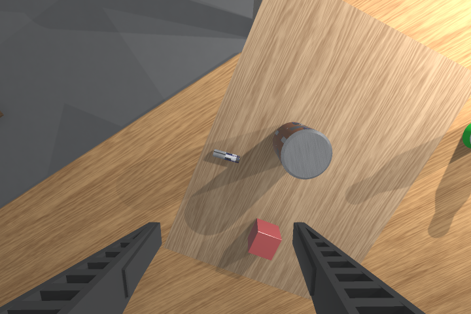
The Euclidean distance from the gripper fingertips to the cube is 31cm.
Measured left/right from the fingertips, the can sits 9cm right.
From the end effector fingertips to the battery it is 28cm.
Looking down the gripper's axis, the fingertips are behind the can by 19cm.
